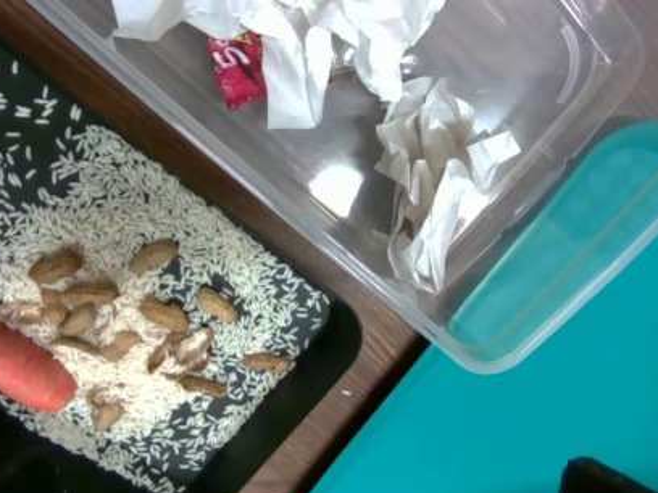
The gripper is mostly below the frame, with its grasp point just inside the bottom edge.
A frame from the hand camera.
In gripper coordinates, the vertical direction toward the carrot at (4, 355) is down.
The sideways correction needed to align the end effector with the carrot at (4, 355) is 6 inches to the left.
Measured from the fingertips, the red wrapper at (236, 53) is 7 inches away.
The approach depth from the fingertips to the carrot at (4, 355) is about 6 inches.
